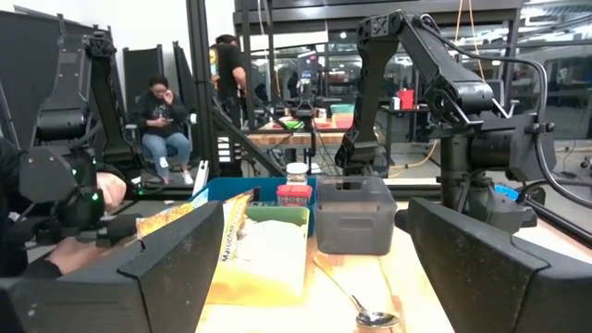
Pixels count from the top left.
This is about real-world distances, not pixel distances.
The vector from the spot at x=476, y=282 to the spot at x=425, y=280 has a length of 403 millimetres.
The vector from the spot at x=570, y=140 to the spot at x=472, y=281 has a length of 5543 millimetres.
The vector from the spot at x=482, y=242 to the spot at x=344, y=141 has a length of 644 millimetres.
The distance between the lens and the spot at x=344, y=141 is 712 millimetres.
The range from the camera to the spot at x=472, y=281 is 82 millimetres.
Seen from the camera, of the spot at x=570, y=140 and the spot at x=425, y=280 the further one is the spot at x=570, y=140.
